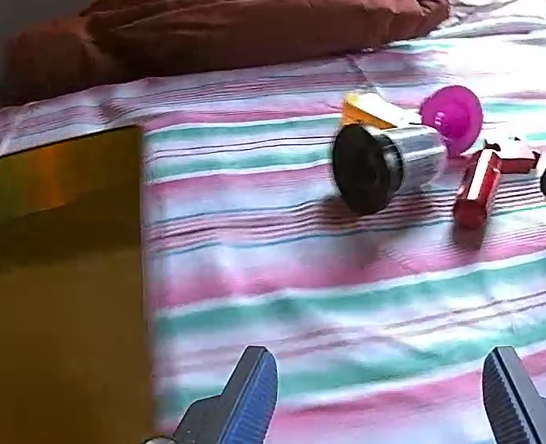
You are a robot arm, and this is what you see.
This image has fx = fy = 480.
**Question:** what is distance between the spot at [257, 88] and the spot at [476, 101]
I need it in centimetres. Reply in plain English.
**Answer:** The direct distance between the spot at [257, 88] and the spot at [476, 101] works out to 19.9 centimetres.

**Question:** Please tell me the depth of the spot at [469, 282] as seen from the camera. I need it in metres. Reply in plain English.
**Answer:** The estimated depth of the spot at [469, 282] from the camera is 0.262 metres.

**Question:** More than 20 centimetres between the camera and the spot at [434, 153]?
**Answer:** Yep.

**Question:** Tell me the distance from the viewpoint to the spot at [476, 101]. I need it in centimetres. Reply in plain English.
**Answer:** Looking through the camera, the spot at [476, 101] is about 34.4 centimetres away.

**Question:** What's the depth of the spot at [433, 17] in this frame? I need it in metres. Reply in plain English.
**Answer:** The spot at [433, 17] lies at roughly 0.444 metres from the camera.

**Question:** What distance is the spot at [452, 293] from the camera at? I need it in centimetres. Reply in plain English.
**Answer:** Looking through the camera, the spot at [452, 293] is about 25.7 centimetres away.

